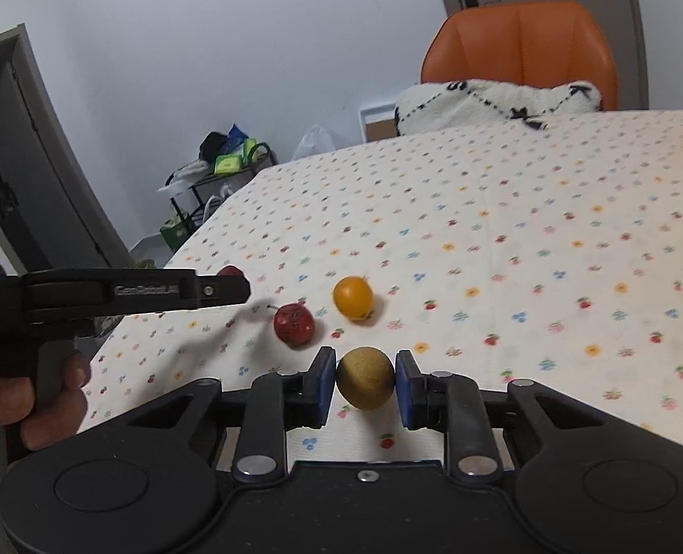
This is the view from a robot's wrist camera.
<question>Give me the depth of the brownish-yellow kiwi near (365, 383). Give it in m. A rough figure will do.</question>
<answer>0.13 metres</answer>
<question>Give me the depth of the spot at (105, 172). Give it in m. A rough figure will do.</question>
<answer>2.29 metres</answer>
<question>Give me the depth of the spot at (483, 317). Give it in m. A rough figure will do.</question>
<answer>0.19 metres</answer>
